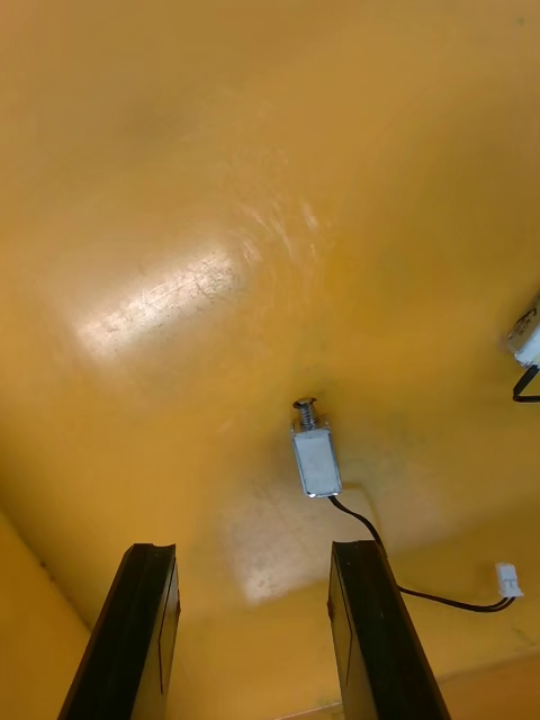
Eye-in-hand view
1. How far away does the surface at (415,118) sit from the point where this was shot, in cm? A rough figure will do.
11 cm.
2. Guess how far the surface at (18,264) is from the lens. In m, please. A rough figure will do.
0.13 m.
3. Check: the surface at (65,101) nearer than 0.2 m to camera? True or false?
True.
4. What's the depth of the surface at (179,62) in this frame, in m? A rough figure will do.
0.11 m.
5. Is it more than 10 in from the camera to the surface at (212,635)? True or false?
False.
